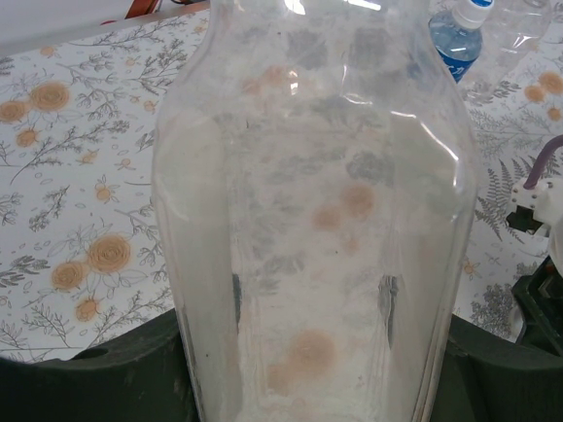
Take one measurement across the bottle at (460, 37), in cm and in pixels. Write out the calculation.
True span ≈ 5.5 cm
Opposite edges: (430, 29), (482, 43)
Span in the image = √((482 − 430)² + (43 − 29)²) = 54 px
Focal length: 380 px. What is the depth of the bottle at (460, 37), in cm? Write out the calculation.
Depth = focal length × true span / span in the image = 380 × 5.5 / 54 = 38.7 cm
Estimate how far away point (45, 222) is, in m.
0.376
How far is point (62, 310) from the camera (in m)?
0.351
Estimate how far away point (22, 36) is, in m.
0.459
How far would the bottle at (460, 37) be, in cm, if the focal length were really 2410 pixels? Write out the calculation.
Depth = focal length × true span / span in the image = 2410 × 5.5 / 54 = 245.5 cm
